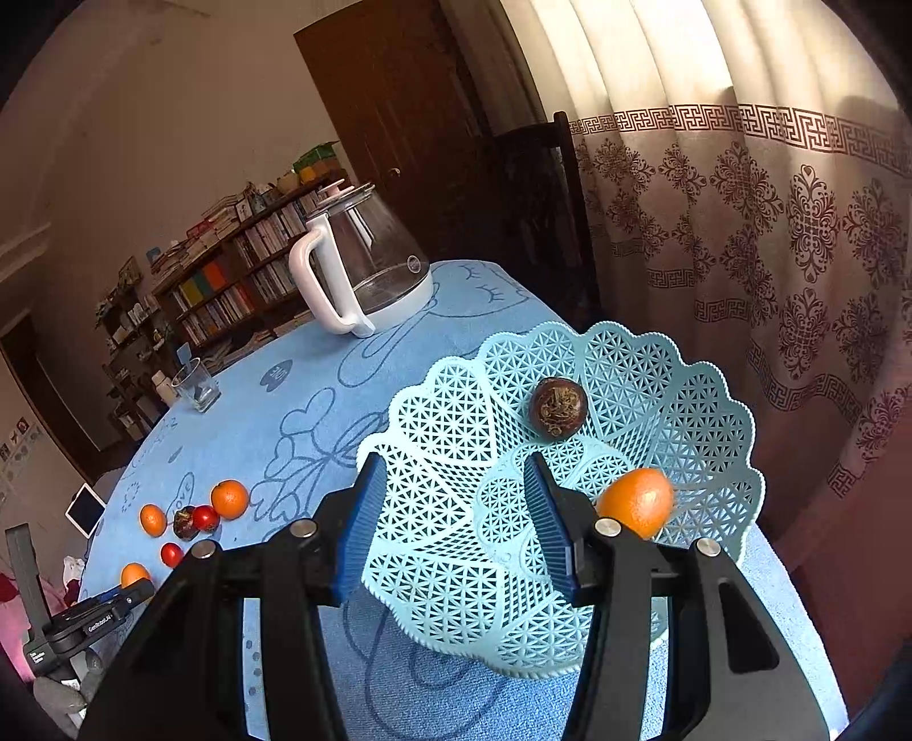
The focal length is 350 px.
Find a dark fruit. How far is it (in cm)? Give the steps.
Position in the image: (558, 404)
Opposite edges: (558, 377), (558, 440)
Size in pixels = 440 - 377 = 63 px
Physical size ≈ 4.1 cm
Distance from the camera = focal length × physical size / size in pixels = 350 × 4.1 / 63 = 22.8 cm
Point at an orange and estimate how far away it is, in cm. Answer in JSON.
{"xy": [638, 500], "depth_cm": 14.0}
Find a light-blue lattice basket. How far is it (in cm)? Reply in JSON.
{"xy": [454, 562], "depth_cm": 17.1}
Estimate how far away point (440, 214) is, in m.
1.87
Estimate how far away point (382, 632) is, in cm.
15.7
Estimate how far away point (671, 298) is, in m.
0.74
